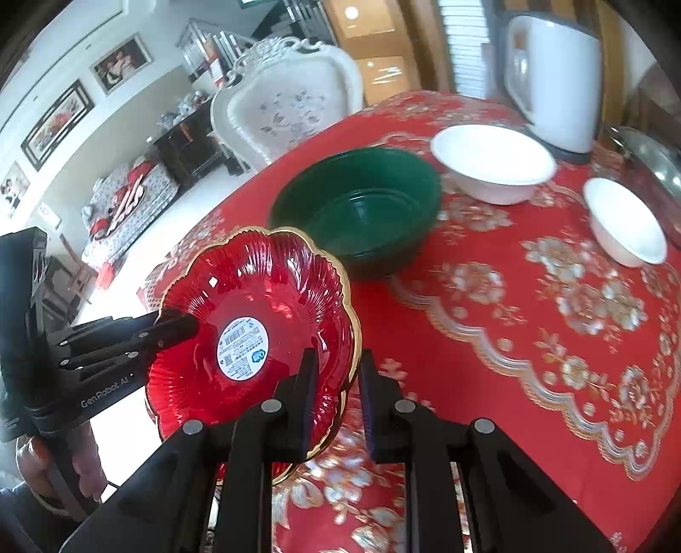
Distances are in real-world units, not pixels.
**Question:** Can you estimate how far the spot at pixel (423,380) is from the spot at pixel (526,184)? Roughly is fine.
**Answer:** about 207 mm

**Question:** Please tell me the depth of the spot at pixel (497,328) as seen from the camera. Roughly is fine.
**Answer:** about 188 mm

**Question:** Guess how far the spot at pixel (423,380) is from the lens. Roughly is fine.
**Answer:** about 187 mm

**Question:** Need the farther of the spot at pixel (146,228) and the spot at pixel (262,236) from the camera.
**Answer:** the spot at pixel (146,228)

**Question:** What's the range from the camera to the spot at pixel (526,184)? Roughly is fine.
**Answer:** about 189 mm

**Question:** How far is the spot at pixel (293,429) from where the picture was taken? Roughly is fine.
**Answer:** about 74 mm

